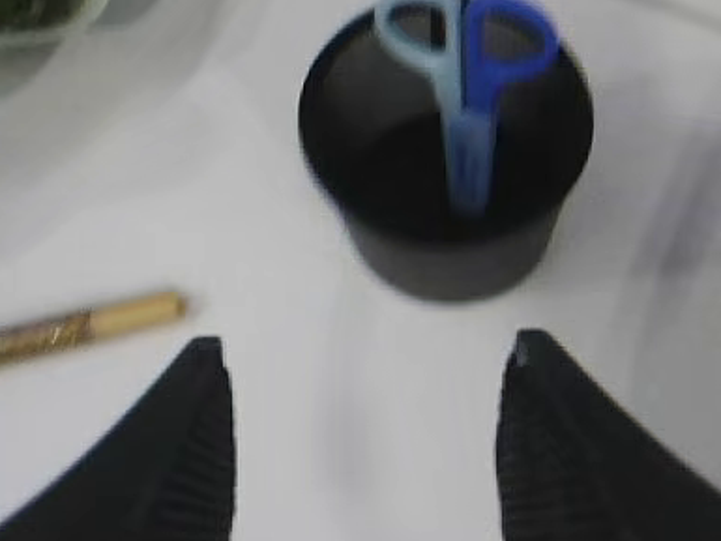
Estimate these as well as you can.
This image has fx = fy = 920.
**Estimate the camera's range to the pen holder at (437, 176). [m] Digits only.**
0.336

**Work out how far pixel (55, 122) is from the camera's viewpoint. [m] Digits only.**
0.372

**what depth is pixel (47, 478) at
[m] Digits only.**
0.342

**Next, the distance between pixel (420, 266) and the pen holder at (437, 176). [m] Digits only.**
0.056

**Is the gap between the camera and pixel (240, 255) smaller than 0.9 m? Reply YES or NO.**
YES.

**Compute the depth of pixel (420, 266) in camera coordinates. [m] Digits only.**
0.292

